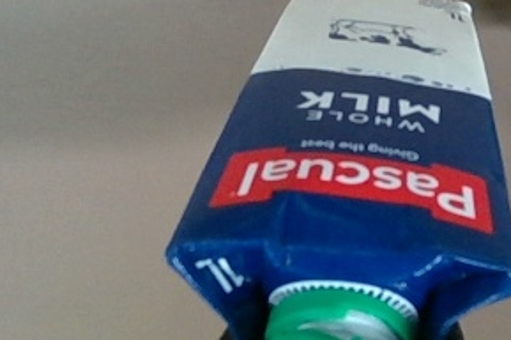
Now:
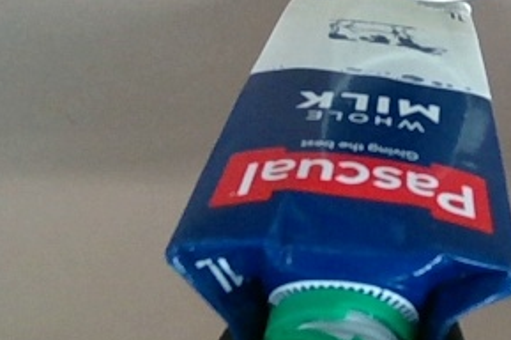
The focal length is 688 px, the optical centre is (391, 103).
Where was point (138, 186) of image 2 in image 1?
hidden
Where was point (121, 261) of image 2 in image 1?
hidden
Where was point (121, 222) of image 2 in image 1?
hidden
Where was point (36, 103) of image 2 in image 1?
hidden
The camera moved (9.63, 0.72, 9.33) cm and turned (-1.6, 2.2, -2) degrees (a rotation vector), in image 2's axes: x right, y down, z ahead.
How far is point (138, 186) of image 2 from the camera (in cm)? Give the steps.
Same point in image 1: hidden, so can't triangulate
Depth by eye ≈ 36.7 cm
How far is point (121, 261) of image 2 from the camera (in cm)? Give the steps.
Same point in image 1: hidden, so can't triangulate
Depth by eye ≈ 38.4 cm
